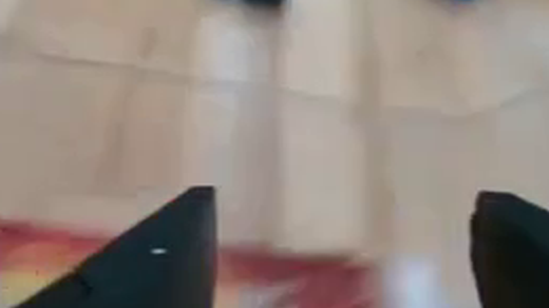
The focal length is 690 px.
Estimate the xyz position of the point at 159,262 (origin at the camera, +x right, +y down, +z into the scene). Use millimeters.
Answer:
(-13, 12, 78)

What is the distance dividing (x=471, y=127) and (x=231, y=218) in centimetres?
13.9

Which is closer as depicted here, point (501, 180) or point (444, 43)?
point (501, 180)

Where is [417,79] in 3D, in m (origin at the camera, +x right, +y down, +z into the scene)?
(0.076, -0.040, 0.362)

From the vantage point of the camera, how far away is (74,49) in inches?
12.92

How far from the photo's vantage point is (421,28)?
39.3cm

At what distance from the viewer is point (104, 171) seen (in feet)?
0.936

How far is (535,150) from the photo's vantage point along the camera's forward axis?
34.3 cm

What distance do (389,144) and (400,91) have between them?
0.040 meters

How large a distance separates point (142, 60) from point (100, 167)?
70 mm

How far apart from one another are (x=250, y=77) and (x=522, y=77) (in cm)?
15.7

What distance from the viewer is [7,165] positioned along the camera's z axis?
10.93 inches

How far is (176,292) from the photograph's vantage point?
8.1 cm

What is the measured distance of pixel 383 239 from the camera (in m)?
0.289

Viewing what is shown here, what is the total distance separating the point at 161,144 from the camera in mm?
300

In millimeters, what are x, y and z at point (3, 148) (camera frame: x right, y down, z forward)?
(-112, -3, 283)

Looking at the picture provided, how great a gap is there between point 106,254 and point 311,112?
0.254m

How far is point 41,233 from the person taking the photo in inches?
10.29

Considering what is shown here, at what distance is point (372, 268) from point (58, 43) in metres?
0.183
